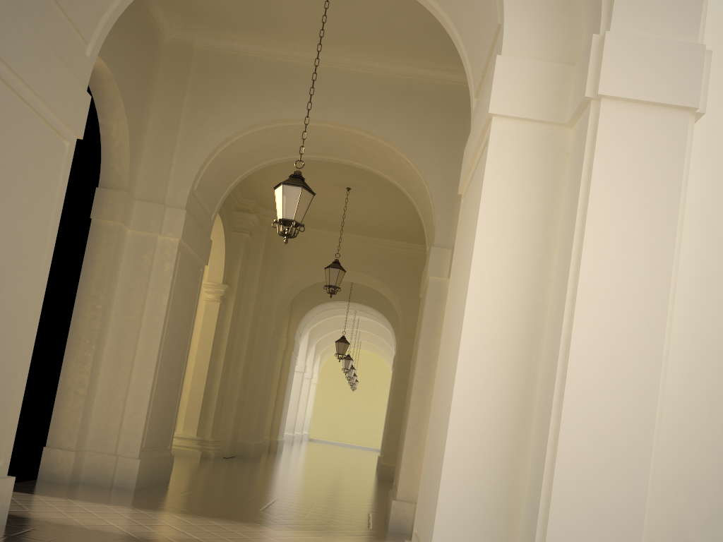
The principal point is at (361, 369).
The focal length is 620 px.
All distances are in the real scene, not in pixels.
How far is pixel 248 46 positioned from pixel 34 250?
5337 millimetres

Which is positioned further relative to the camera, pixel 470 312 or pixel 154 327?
pixel 154 327

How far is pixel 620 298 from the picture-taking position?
3712 millimetres

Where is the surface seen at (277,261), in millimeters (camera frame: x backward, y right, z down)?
(-17469, -2364, -3056)

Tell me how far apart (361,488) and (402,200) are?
660cm

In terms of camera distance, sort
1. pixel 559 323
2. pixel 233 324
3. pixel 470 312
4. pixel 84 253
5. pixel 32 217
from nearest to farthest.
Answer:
1. pixel 559 323
2. pixel 470 312
3. pixel 32 217
4. pixel 84 253
5. pixel 233 324

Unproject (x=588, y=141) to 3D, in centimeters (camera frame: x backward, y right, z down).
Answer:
(-384, 141, -142)

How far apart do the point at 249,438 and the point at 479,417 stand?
536 inches

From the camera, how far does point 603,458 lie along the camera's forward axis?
3624 mm

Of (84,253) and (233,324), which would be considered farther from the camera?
(233,324)

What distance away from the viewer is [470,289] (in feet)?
13.6

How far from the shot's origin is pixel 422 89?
8989mm

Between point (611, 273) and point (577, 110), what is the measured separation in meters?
1.14

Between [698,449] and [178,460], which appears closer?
[698,449]

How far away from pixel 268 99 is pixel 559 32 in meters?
5.67

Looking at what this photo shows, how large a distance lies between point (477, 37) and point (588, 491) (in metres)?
3.83

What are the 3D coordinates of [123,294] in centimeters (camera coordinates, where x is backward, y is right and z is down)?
(-866, -334, -105)

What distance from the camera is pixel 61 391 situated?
27.0 feet

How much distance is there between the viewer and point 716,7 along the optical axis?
5.78m

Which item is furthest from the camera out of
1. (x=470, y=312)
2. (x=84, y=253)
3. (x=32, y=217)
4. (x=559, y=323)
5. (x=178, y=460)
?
(x=178, y=460)

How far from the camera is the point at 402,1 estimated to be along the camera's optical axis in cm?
764

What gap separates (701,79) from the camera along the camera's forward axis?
380 centimetres

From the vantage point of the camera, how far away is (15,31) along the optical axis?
15.1 feet
